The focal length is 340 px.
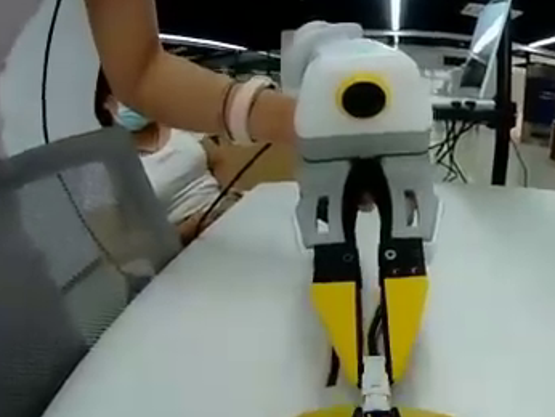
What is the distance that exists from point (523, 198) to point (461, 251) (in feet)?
0.858

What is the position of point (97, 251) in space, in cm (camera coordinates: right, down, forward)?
(-18.4, 3.3, 30.5)

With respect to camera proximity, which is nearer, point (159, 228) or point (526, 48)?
point (159, 228)

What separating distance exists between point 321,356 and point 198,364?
86 mm

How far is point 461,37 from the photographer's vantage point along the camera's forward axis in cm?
493.2

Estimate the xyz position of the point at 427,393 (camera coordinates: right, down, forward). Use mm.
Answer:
(81, 105, 157)

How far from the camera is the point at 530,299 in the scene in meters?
0.217

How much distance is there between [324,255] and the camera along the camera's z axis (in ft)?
0.549

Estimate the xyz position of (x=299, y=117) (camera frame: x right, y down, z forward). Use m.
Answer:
(0.010, -0.051, 0.188)

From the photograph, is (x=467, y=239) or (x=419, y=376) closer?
(x=419, y=376)

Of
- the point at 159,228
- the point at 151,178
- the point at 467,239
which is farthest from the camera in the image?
the point at 151,178

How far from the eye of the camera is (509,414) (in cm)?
12.6

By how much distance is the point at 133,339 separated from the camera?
24.5cm

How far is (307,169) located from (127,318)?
0.205 meters

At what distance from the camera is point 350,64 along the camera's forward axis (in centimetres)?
16.2

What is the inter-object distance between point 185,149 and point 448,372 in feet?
2.806

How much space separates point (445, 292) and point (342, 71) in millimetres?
196

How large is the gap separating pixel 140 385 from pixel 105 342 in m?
0.071

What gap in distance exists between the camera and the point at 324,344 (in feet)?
0.709

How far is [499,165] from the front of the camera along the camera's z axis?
24.80 inches

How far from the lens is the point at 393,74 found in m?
0.158

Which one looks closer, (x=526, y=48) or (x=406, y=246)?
(x=406, y=246)

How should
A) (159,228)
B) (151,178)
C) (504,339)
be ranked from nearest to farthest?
(504,339), (159,228), (151,178)
